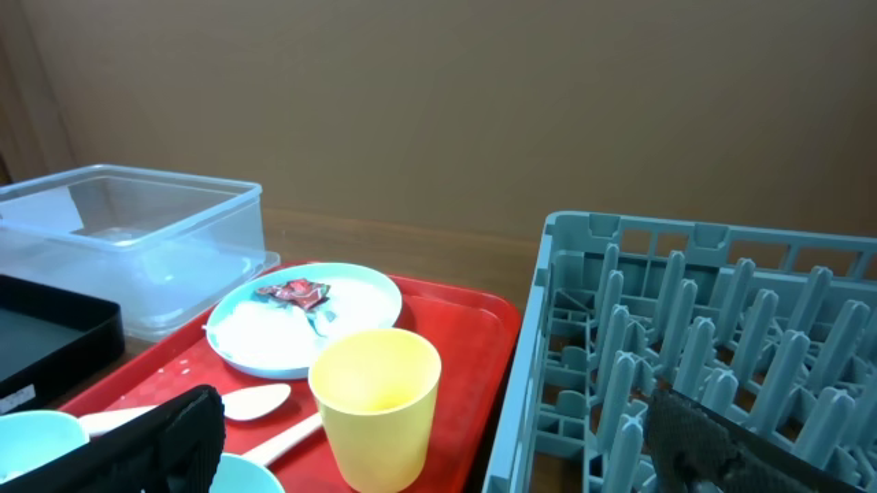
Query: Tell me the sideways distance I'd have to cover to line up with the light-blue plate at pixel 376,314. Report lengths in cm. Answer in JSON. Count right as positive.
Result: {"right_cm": -6.1}
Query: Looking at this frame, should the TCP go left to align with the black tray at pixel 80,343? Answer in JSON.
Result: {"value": true}
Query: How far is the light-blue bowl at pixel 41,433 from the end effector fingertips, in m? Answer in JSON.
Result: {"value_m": 0.321}
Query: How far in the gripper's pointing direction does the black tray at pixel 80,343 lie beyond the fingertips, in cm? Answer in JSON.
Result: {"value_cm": 22.4}
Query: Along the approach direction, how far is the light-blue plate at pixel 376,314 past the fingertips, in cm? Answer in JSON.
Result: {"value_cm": 30.8}
